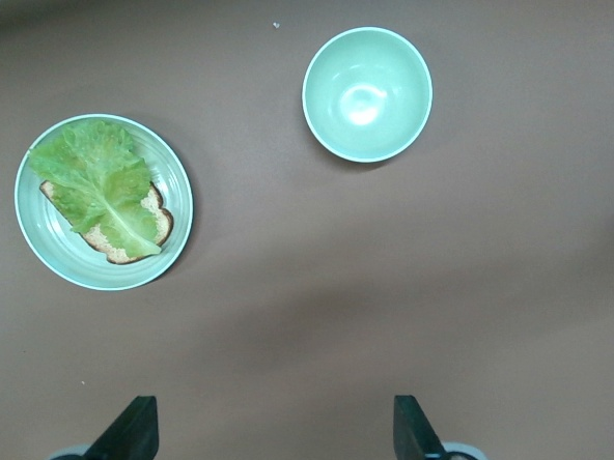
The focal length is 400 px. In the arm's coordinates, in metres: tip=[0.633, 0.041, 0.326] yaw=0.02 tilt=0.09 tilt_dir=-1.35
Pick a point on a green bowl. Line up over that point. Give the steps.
Green bowl: at (366, 95)
Where the gripper would land: (288, 257)
Gap right in the image ≈ 0.093 m
Gap up in the image ≈ 0.186 m
Image right, in the arm's axes = (cos(yaw), sin(yaw)) = (cos(0.02), sin(0.02)) = (1.000, 0.020)
Image up, in the arm's axes = (-sin(yaw), cos(yaw)) = (-0.020, 1.000)
Move = gap right × image right + gap up × image up = 0.093 × (1.000, 0.020) + 0.186 × (-0.020, 1.000) = (0.089, 0.188) m
Target = tip + move = (0.633, 0.041) + (0.089, 0.188) = (0.722, 0.229) m
Distance to move = √(0.089² + 0.188²) = 0.208 m
Lined up to begin with (within 0.02 m)? 0.208 ≥ 0.02, so no
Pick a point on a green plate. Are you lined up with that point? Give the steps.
Green plate: at (60, 248)
Where the gripper would land: (288, 257)
Gap right in the image ≈ -0.268 m
Gap up in the image ≈ 0.021 m
Image right, in the arm's axes = (cos(yaw), sin(yaw)) = (cos(0.02), sin(0.02)) = (1.000, 0.020)
Image up, in the arm's axes = (-sin(yaw), cos(yaw)) = (-0.020, 1.000)
Move = gap right × image right + gap up × image up = -0.268 × (1.000, 0.020) + 0.021 × (-0.020, 1.000) = (-0.268, 0.016) m
Target = tip + move = (0.633, 0.041) + (-0.268, 0.016) = (0.365, 0.057) m
Distance to move = √((-0.268)² + 0.016²) = 0.268 m
Lined up (within 0.02 m)? 0.268 ≥ 0.02, so no
